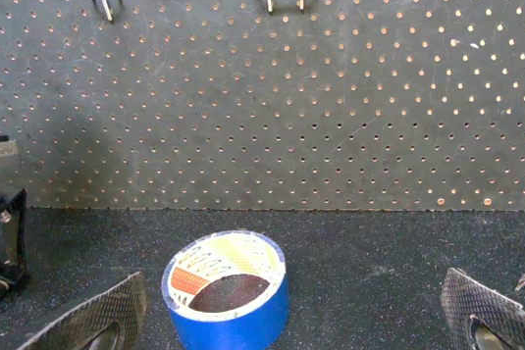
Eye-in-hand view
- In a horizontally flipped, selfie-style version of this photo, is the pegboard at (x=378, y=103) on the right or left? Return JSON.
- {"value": "left"}
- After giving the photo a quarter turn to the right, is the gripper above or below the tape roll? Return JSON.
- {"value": "below"}
